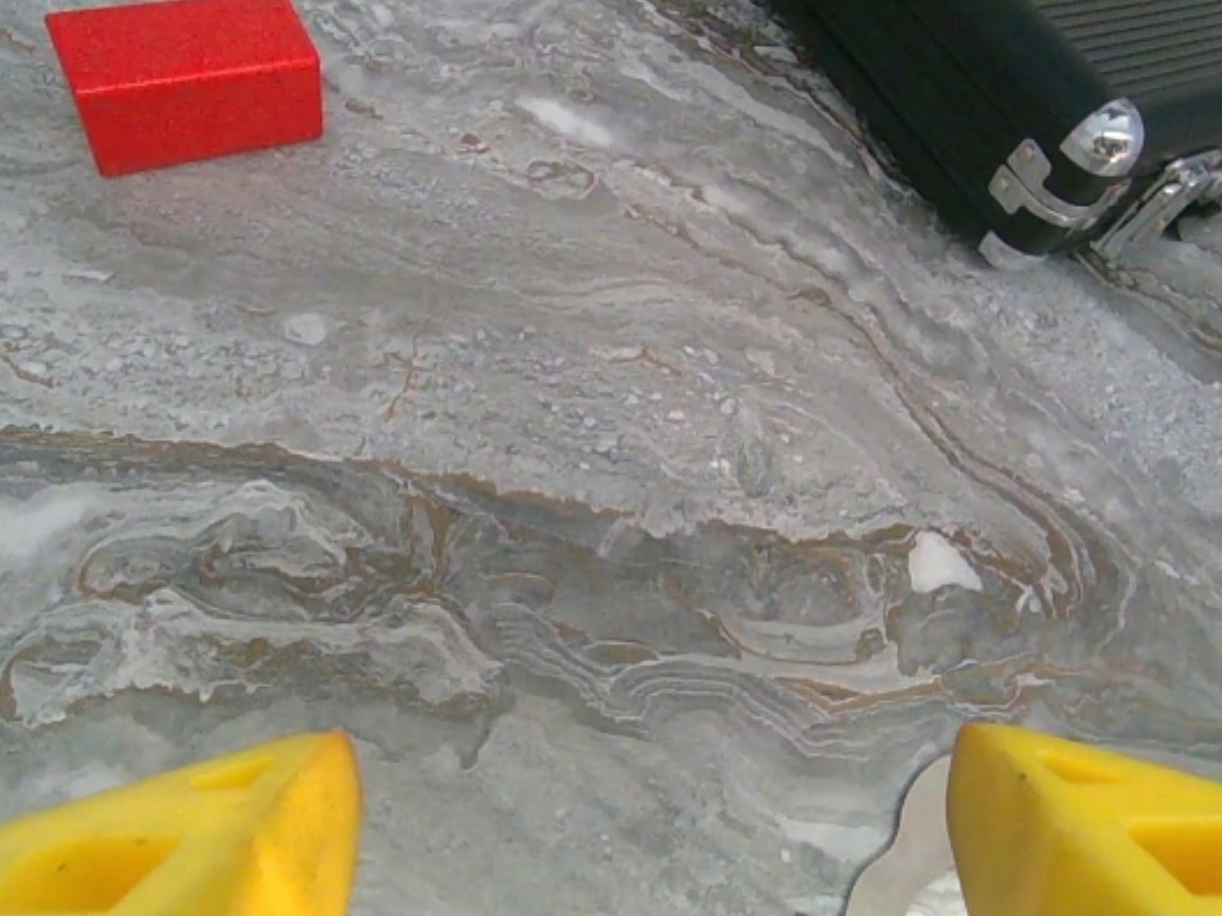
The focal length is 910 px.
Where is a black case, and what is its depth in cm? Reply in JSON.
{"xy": [1081, 59], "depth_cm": 25.9}
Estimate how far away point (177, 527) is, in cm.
20.2
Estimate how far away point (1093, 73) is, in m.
0.257
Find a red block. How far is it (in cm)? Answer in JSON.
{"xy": [200, 77], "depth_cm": 22.8}
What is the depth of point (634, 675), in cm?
21.2
